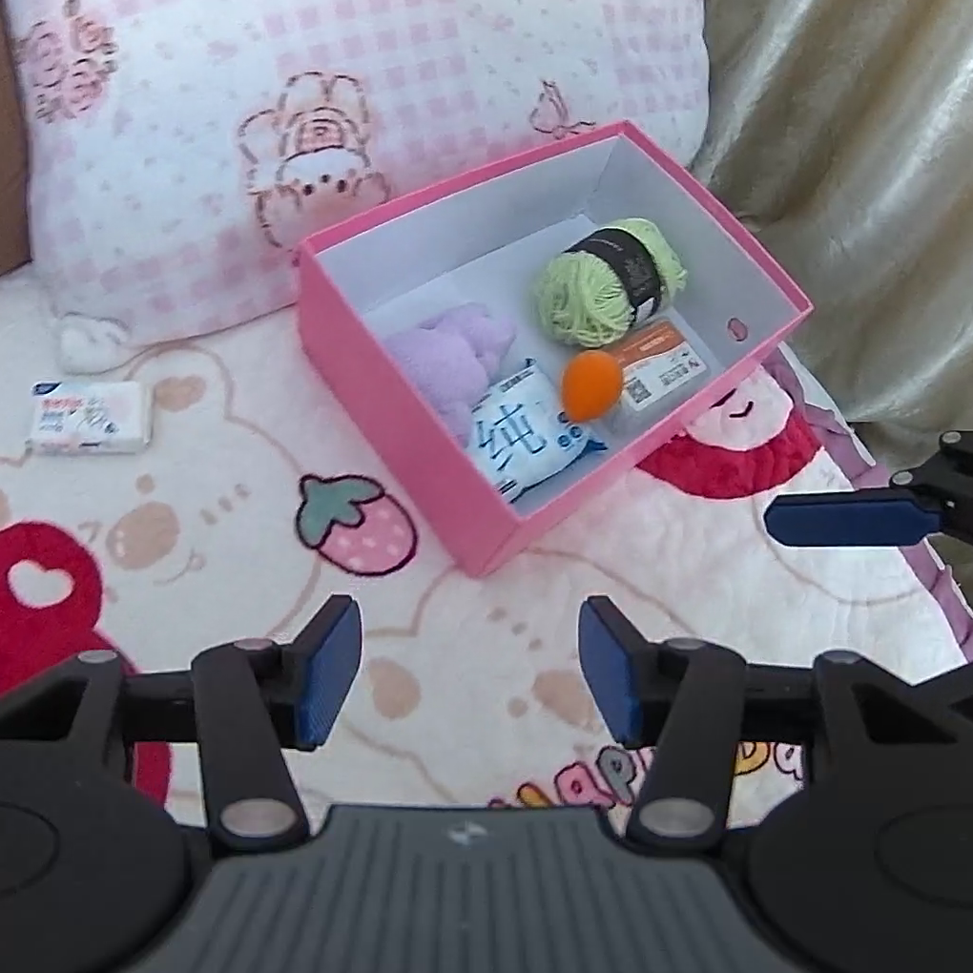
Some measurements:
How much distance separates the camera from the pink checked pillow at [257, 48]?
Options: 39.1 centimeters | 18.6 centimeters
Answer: 39.1 centimeters
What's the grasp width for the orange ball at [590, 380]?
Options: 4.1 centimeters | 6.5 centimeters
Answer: 4.1 centimeters
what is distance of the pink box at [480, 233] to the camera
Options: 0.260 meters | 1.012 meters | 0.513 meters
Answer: 0.513 meters
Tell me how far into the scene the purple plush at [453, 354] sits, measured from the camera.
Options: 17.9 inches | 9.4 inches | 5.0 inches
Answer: 17.9 inches
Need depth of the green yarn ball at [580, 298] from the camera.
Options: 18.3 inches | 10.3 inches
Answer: 18.3 inches
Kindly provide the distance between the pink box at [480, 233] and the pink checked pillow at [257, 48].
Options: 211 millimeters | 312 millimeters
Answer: 211 millimeters
